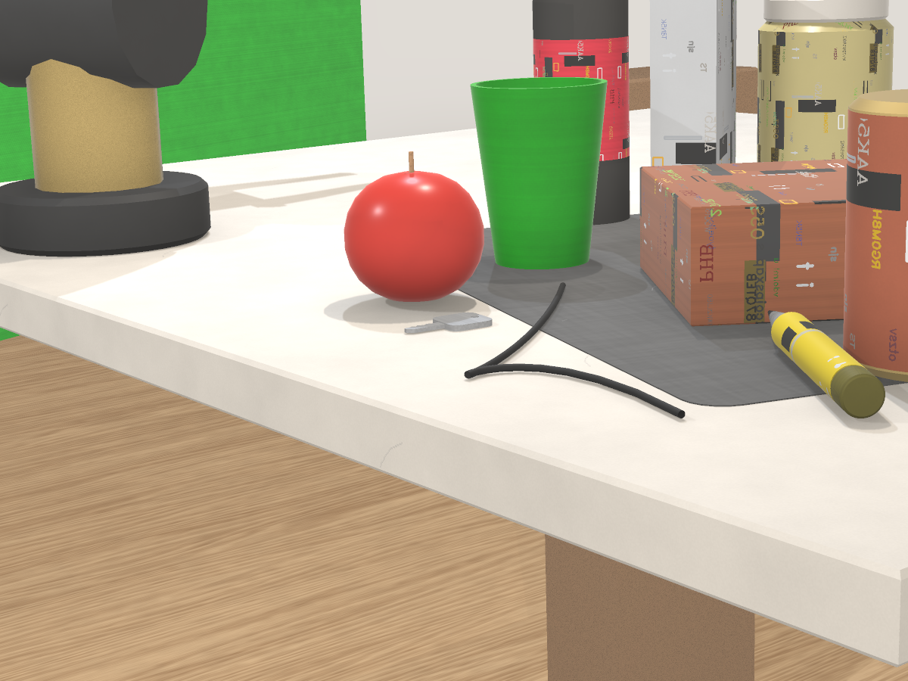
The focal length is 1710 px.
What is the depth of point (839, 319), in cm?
78.7
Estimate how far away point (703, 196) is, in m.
0.803
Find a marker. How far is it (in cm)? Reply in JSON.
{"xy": [828, 365], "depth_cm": 64.9}
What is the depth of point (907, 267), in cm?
66.3
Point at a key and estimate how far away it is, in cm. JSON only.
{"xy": [454, 323], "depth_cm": 79.6}
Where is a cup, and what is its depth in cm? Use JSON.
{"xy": [540, 166], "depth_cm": 91.3}
